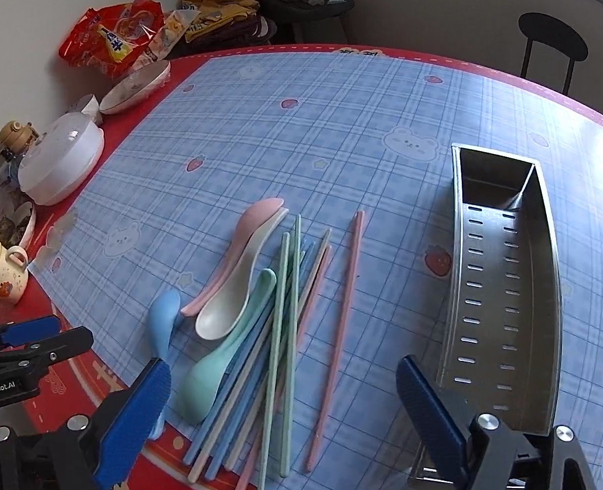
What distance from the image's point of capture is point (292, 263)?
0.893ft

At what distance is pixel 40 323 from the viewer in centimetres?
18.6

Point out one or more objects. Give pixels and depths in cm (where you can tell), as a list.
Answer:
- empty steel utensil holder (509, 300): 21.5 cm
- black chair (551, 41)

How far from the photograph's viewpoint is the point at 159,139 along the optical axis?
46.0cm

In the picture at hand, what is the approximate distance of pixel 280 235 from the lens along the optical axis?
29.8cm

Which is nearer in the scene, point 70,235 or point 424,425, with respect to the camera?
point 424,425

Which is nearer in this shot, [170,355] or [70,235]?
[170,355]

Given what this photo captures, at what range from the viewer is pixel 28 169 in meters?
0.401

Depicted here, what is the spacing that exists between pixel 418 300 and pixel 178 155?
372 millimetres

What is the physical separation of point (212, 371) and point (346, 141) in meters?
0.285

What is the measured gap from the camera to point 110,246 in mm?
353

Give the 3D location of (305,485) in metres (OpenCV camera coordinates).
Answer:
(0.006, 0.175, 0.176)

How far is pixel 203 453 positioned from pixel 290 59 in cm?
60.7

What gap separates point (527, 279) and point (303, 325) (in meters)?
0.204

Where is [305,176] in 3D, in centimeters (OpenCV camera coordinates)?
(0.5, -7.5, 33.3)

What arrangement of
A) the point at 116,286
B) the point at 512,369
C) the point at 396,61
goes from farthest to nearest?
the point at 396,61 > the point at 116,286 > the point at 512,369

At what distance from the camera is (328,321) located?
0.243m

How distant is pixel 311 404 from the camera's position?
21.1 centimetres
